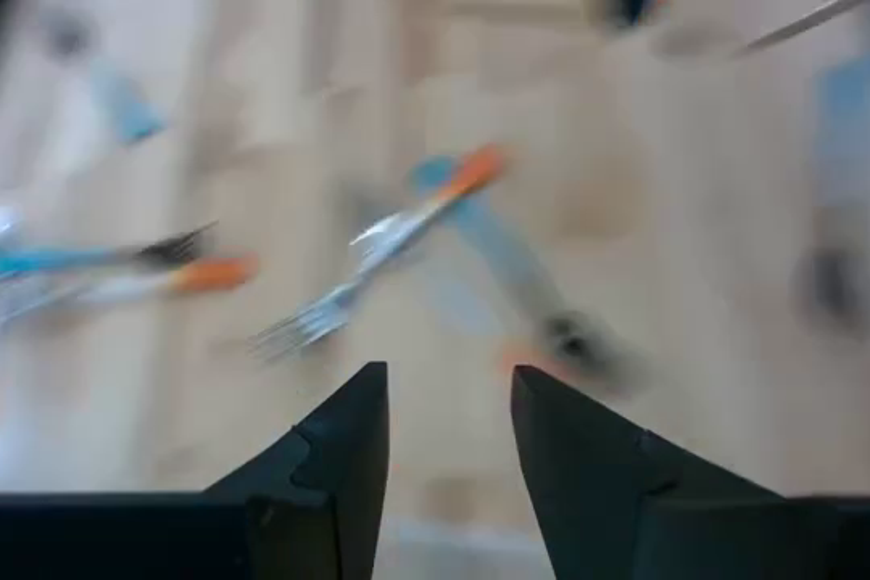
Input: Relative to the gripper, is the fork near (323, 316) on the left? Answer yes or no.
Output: Yes
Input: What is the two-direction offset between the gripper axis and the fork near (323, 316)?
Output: Go 6.3 centimeters left and 7.2 centimeters down.
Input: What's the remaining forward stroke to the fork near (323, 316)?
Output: 21.4 centimeters from the fingertips.
